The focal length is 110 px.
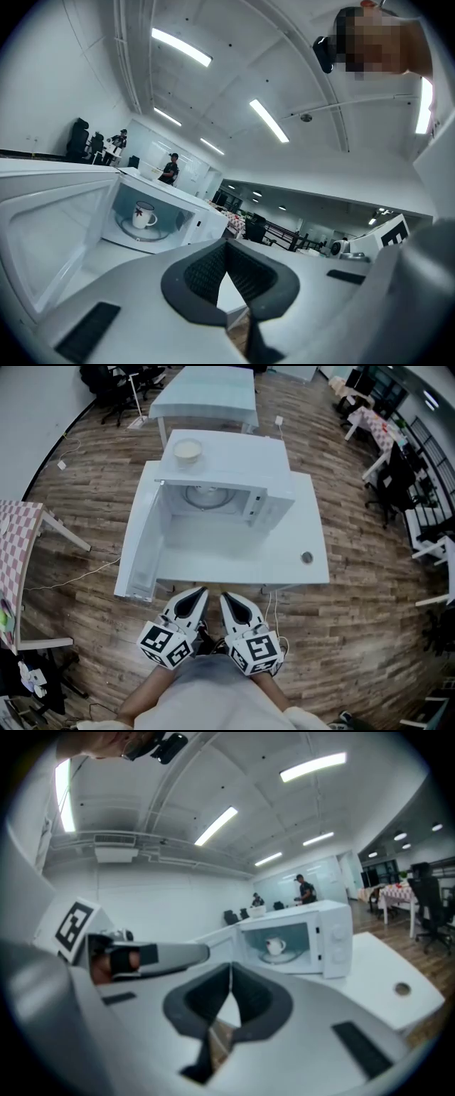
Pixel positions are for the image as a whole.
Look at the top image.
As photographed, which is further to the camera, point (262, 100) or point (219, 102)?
point (219, 102)

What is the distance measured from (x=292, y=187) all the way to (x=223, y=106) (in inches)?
129.61

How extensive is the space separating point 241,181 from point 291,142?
2453 millimetres

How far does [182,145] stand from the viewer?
516.9 cm

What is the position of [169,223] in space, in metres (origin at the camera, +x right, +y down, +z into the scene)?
(-0.309, 0.218, 0.547)

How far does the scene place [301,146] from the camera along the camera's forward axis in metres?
3.150

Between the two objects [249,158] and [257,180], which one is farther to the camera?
[249,158]

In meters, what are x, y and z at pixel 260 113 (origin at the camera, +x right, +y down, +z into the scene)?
(0.620, -1.296, 1.911)

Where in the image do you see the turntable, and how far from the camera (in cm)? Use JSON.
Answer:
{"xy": [141, 233], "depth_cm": 35.5}

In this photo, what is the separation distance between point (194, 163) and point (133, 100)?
12.411 ft

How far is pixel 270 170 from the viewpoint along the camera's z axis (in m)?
3.843

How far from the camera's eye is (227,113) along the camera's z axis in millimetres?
3549

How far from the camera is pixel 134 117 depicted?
12.905 ft

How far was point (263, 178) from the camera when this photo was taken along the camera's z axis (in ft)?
12.957

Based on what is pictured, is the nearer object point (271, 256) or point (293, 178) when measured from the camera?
point (271, 256)

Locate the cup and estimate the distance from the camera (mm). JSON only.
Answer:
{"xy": [143, 214], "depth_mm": 371}

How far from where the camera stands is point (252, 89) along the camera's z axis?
2.336m

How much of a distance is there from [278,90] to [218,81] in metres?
1.572

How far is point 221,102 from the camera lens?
3.192 meters
